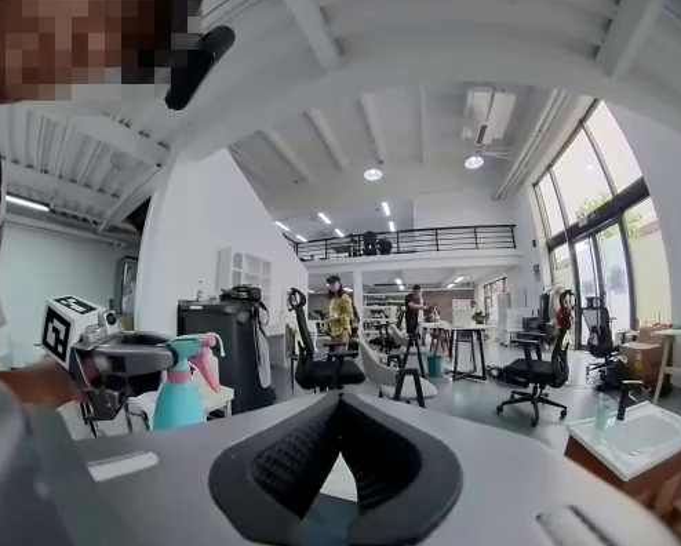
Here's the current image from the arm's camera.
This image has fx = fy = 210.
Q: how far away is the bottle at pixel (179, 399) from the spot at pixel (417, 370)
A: 128 cm
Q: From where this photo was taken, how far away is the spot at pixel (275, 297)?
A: 423 cm
